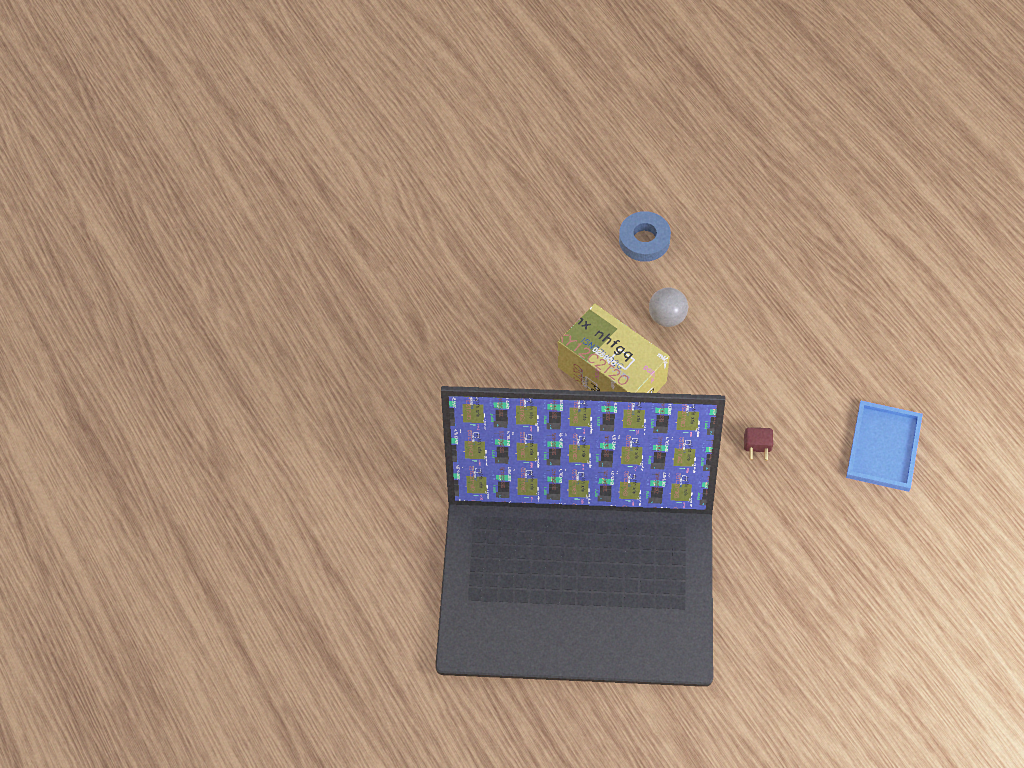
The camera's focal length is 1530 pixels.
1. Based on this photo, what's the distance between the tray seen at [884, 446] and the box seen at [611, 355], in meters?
0.37 metres.
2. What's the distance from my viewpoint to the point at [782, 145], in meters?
2.19 metres.
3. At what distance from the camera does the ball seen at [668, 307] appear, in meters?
2.01 metres.
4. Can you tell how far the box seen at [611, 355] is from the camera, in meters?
1.95 metres.
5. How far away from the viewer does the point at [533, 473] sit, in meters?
1.87 metres.
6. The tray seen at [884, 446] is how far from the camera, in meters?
1.95 metres.
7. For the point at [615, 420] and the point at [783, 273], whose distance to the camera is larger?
The point at [783, 273].
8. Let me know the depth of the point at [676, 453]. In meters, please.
1.83 metres.
